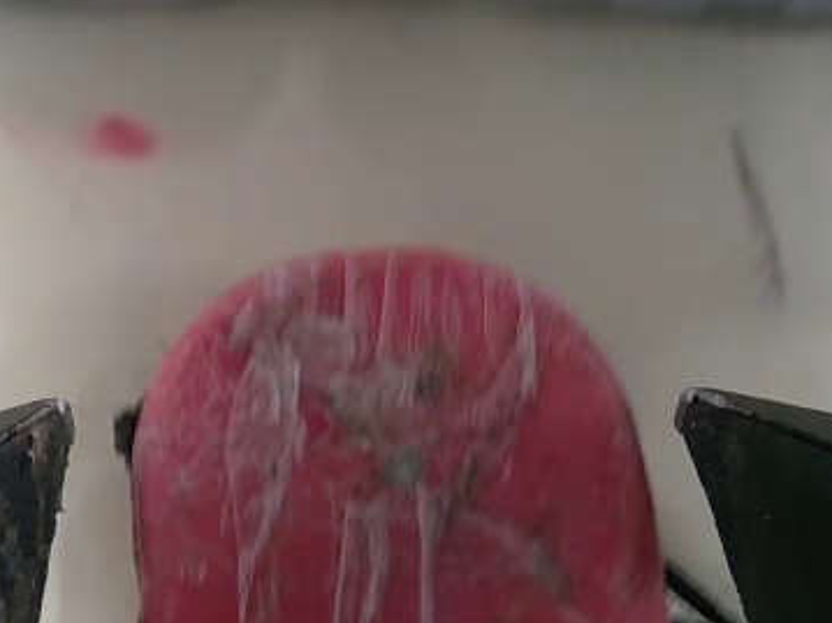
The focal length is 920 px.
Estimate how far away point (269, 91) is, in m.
0.129
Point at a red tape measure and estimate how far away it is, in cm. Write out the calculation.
Position in the image: (395, 519)
Opposite edges: (136, 561), (643, 460)
Apparent size = √((643 - 136)² + (561 - 460)²) = 517 px
Real size ≈ 5.2 cm
Distance from the camera = focal length × real size / apparent size = 920 × 5.2 / 517 = 9.3 cm
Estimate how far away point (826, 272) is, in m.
0.123
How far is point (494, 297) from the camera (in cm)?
10.0
